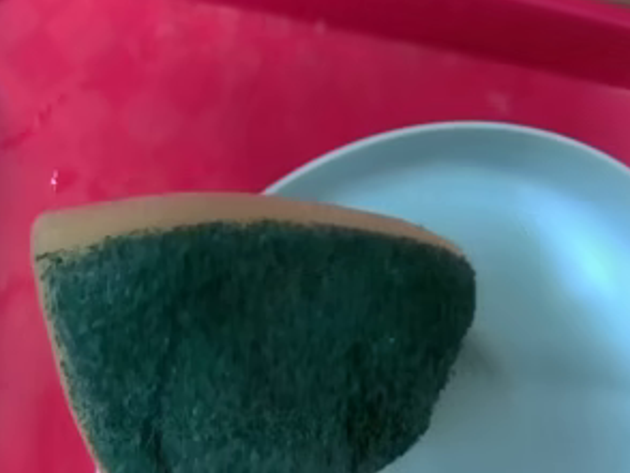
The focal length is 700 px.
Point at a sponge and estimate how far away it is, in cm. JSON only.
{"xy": [258, 322], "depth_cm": 8.6}
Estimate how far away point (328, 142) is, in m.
0.178
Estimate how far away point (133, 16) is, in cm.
16.3
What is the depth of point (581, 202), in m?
0.190
